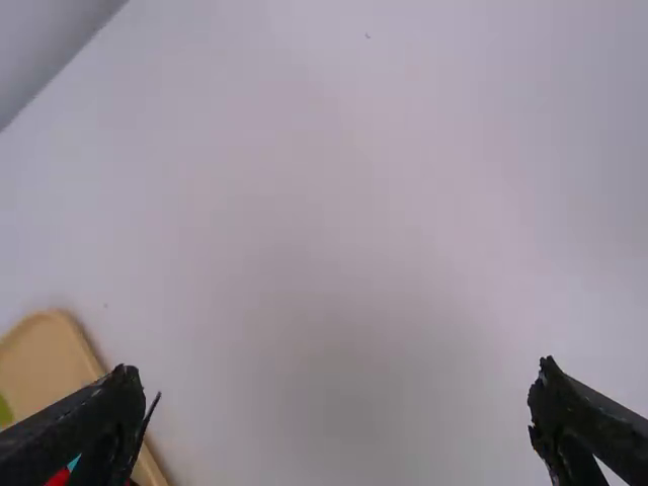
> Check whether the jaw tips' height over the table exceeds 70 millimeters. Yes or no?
Yes
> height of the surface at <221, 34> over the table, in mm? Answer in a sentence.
Measured up from the table, the surface at <221, 34> is at 0 millimeters.
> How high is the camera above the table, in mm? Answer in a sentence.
The camera is 238 millimeters above the table.
